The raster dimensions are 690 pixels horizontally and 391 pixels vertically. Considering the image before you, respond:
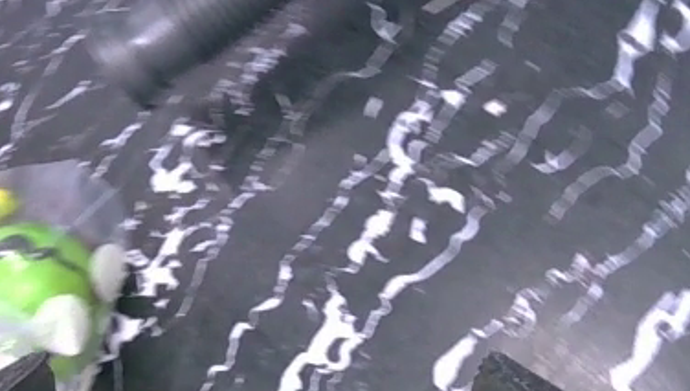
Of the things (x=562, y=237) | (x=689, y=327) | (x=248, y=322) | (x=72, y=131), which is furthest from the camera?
(x=72, y=131)

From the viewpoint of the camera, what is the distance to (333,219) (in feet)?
1.290

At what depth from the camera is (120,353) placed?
1.328 ft

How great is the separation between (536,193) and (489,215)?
0.023 metres

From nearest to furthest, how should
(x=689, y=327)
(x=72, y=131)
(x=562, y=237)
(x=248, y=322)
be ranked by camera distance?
(x=689, y=327)
(x=562, y=237)
(x=248, y=322)
(x=72, y=131)

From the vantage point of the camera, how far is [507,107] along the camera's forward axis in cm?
38.6

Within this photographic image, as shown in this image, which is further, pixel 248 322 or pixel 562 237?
pixel 248 322

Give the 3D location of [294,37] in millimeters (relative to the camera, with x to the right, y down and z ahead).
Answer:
(-28, -84, 434)

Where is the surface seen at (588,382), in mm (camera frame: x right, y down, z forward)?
(101, 78, 336)

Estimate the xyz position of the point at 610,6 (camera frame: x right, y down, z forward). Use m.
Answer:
(0.121, -0.086, 0.387)

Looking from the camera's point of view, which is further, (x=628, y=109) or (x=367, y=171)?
(x=367, y=171)

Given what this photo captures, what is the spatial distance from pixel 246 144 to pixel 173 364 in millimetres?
121

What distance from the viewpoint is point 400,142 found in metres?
0.396

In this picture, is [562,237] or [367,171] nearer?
[562,237]

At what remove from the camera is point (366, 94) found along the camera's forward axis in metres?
0.410

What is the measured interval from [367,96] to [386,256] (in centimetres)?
8.4

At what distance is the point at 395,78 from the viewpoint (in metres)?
0.408

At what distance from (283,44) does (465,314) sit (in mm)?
177

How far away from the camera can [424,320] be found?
364 mm

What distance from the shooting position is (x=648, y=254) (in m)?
0.345

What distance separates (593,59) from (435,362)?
0.156m

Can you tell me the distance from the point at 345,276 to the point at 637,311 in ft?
0.423

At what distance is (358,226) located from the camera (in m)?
0.388
